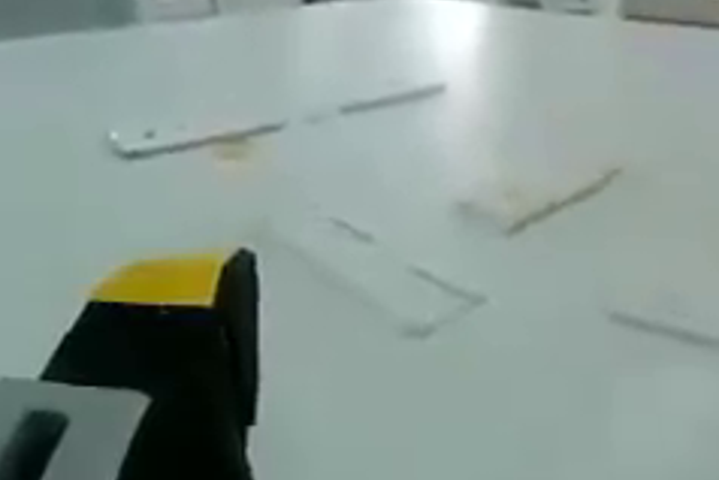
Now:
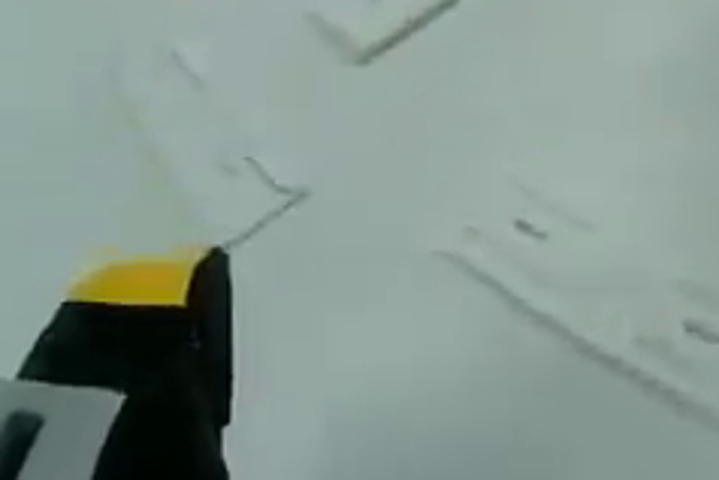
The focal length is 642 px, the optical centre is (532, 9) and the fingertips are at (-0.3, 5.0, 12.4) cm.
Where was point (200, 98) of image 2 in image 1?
[371, 247]
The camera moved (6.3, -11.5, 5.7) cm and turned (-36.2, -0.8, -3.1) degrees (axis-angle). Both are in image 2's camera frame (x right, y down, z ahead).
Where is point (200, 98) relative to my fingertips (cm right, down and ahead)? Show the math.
In image 1: (371, 247)
Lens distortion: noticeable, but triangulation still works here
Corrected for the turn = (371, 247) rotated by (36.2, 0.8, 3.1) degrees = (383, -182)
Disparity in y = -182 - 98 = -280 px
Pixels from centre = -182 - 9 = -191 px
Depth = (focal length · move down - pixels from centre · move ahead) / disparity = (642 · (-11.5) - (-191) · 5.7) / (-280) = (-7383 - (-1088.7)) / (-280) = -6294.3 / (-280) = 22.5 cm
Right of the camera ≈ -13.0 cm
Down from the camera ≈ 3.5 cm
From the fingertips = (right, down, depth) - fingertips = (-13.0, 3.5, 22.5) - (-0.3, 5.0, 12.4) = (-12.7, -1.5, 10.1) cm
Between the fingers? no
